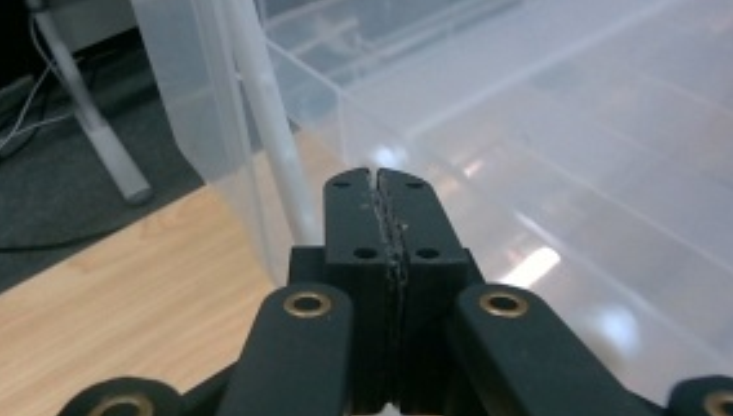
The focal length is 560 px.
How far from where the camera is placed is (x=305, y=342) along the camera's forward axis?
6.8 centimetres

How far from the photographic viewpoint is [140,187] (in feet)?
4.537

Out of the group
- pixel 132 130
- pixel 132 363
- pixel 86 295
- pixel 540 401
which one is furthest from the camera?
pixel 132 130

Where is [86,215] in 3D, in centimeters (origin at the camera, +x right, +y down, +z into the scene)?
(-70.8, 1.9, 137.3)

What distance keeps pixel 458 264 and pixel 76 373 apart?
30.1 cm

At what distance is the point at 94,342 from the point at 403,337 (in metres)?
0.297

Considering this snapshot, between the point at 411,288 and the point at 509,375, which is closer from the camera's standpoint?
the point at 509,375

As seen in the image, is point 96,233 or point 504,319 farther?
point 96,233

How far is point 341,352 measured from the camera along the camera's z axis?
67 mm

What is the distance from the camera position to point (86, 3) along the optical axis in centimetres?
142.5

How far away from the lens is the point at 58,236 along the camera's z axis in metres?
1.324

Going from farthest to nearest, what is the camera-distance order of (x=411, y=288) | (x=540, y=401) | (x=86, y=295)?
1. (x=86, y=295)
2. (x=411, y=288)
3. (x=540, y=401)

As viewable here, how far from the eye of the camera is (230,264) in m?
0.362

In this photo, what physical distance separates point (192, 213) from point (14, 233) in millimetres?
1204

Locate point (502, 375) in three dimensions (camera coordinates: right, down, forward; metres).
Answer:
(0.015, 0.019, 0.064)

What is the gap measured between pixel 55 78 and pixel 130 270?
1.688 metres

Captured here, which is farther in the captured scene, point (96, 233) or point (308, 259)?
point (96, 233)

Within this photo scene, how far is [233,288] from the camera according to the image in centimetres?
34.8

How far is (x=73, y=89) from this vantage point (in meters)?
1.478

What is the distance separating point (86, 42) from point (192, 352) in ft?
4.702

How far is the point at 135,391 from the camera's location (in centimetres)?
6.1

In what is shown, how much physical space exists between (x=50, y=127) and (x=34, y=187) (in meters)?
0.279

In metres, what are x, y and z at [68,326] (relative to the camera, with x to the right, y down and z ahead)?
(-0.185, 0.074, 0.333)
